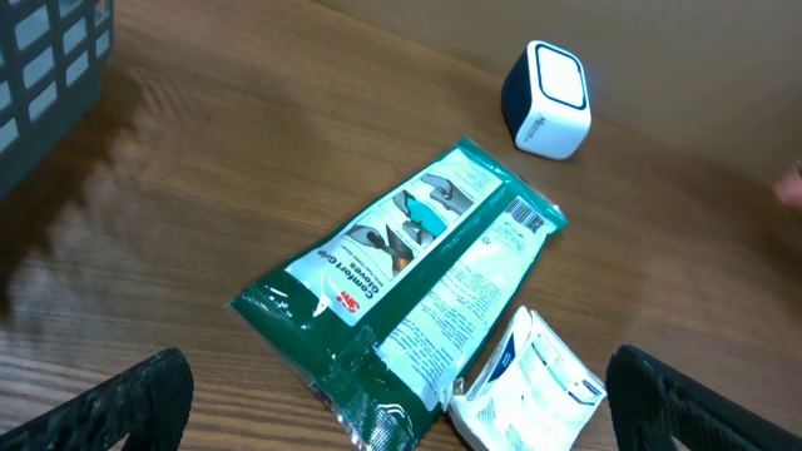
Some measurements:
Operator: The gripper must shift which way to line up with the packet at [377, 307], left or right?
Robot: Left
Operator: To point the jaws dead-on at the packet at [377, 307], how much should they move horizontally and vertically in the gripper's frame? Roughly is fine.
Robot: Left 2 centimeters, down 9 centimeters
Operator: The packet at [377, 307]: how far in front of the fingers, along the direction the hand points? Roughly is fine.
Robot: 15 centimeters
